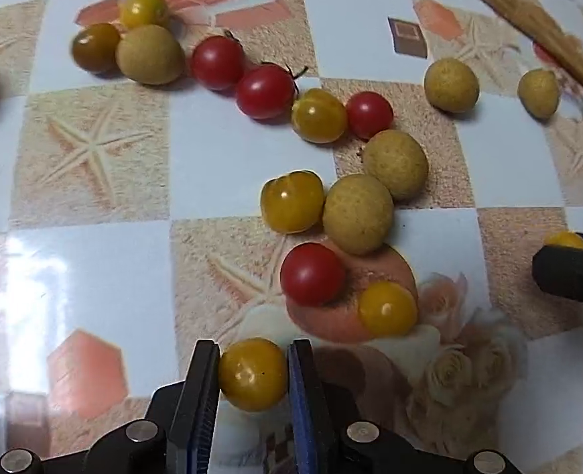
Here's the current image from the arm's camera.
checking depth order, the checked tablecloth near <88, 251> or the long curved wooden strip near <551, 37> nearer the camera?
The checked tablecloth is closest.
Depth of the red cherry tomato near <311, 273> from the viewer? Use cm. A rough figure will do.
14 cm or so.
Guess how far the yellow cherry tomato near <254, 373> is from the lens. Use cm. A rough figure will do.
About 11 cm from the camera.
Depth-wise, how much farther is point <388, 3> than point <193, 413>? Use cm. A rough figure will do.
It's 12 cm farther away.
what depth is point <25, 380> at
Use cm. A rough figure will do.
Maybe 12 cm.
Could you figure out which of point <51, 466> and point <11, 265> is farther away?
Farther: point <11, 265>
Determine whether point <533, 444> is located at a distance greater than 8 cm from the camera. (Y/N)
Y
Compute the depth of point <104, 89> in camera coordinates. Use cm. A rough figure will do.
I'd say 16 cm.
